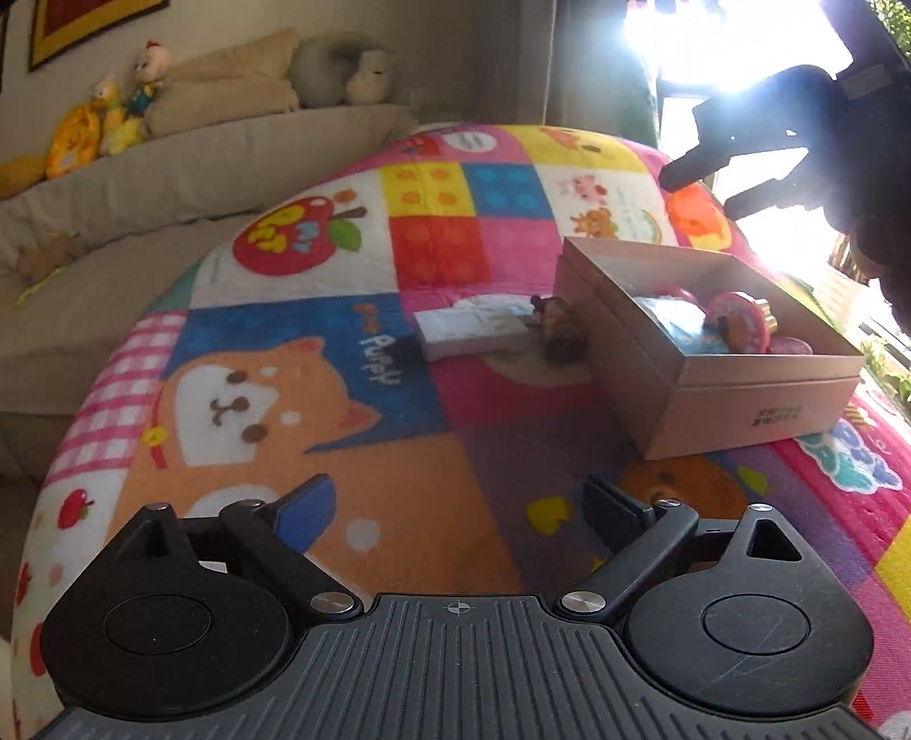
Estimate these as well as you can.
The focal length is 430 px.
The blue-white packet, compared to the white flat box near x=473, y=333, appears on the right side in the image.
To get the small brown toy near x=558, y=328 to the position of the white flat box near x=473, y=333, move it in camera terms 0.060 m to the left, 0.004 m down and 0.004 m forward.
